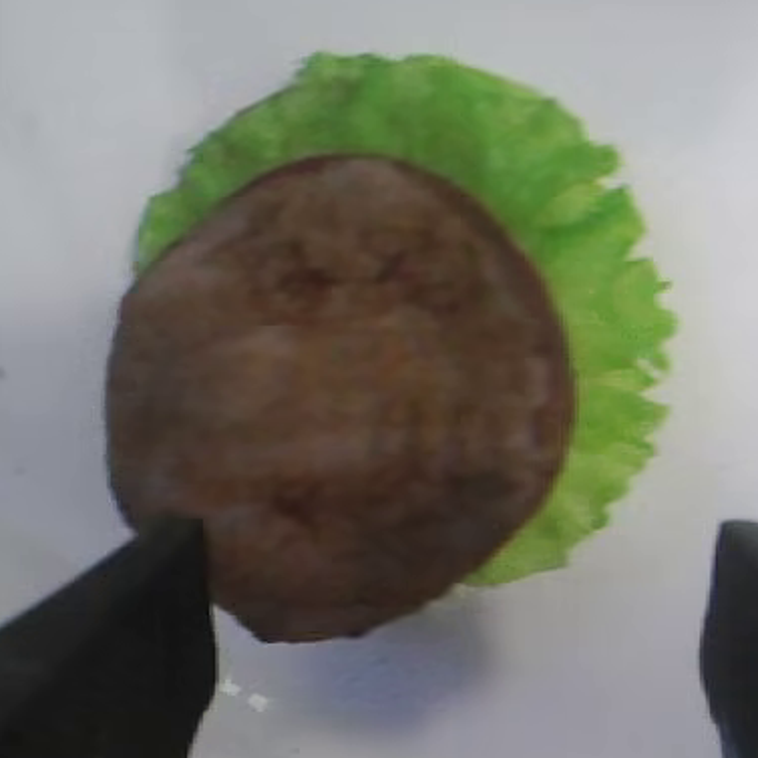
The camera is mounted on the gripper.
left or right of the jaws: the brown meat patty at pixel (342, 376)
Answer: Pretty sure it's left.
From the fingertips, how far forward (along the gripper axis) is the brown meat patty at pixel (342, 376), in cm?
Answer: Approximately 6.9 cm.
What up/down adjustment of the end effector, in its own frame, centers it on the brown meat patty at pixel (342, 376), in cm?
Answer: Around 0.3 cm up, I think.
